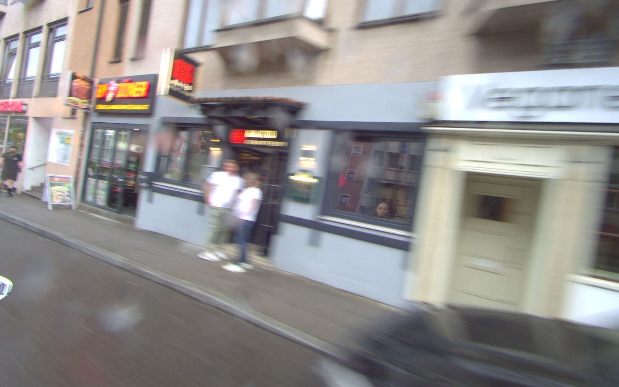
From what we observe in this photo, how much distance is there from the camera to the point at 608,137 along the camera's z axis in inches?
142

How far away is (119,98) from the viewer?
29.3ft

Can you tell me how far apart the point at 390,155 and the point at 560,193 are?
15.7 feet

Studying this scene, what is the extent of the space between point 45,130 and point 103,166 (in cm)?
557

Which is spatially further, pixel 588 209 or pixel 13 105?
pixel 13 105

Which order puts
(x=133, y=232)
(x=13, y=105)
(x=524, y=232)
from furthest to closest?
(x=13, y=105), (x=133, y=232), (x=524, y=232)

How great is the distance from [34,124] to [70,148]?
347 cm

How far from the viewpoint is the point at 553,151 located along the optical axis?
3.96m

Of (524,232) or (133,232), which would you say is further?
(133,232)

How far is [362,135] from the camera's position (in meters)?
5.33

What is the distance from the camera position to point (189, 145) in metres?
7.68

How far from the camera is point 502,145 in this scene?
423 cm

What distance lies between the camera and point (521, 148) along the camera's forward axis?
4.14 meters

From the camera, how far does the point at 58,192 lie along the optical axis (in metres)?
9.77

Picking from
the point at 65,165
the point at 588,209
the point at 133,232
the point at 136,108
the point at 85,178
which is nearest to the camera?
the point at 588,209

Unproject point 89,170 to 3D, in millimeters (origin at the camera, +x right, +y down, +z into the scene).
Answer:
(-7148, -976, 10248)

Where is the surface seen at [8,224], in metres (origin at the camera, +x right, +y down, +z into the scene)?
(-7.22, 0.52, 7.61)

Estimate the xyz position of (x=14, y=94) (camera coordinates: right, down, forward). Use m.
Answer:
(-12.88, -4.50, 13.84)

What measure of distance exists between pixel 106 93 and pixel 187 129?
300 cm

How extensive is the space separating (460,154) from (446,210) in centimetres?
78

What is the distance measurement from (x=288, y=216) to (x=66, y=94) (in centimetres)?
813

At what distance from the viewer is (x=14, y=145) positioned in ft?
46.1
